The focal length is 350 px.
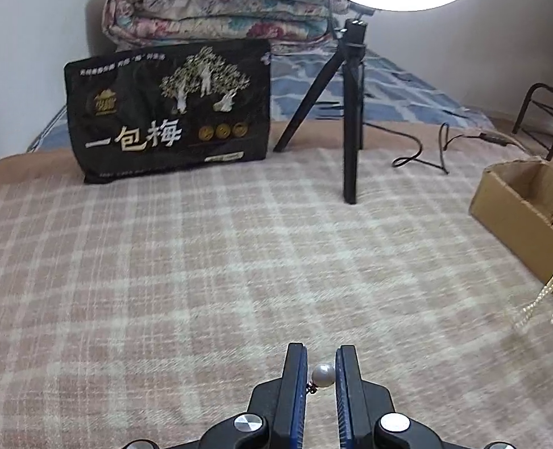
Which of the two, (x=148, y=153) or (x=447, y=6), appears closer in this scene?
(x=148, y=153)

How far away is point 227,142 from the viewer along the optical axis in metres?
0.403

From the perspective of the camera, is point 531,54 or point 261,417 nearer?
point 261,417

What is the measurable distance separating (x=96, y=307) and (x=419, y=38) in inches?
73.12

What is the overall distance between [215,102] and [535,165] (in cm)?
44.2

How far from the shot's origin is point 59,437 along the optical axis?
6.31 inches

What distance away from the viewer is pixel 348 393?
88mm

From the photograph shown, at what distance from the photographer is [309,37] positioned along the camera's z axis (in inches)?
40.14

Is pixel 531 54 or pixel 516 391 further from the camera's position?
pixel 531 54

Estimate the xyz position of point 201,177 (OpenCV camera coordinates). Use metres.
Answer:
(-0.087, -0.055, 0.396)

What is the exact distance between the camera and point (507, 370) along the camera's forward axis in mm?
214

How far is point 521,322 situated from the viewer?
0.251m

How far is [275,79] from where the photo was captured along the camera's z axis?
792 mm

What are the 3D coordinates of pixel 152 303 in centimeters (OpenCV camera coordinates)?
(-9.7, 5.8, 25.4)

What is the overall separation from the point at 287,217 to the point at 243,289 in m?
0.101

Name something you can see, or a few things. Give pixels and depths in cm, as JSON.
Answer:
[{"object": "single pearl earring", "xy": [321, 374], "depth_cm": 11.5}, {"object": "black snack bag", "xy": [172, 112], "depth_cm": 36.9}, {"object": "pink-and-cream plaid blanket", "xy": [146, 277], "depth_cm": 27.4}, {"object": "black tripod", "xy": [350, 106], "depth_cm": 36.2}]

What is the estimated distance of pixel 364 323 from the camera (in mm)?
250
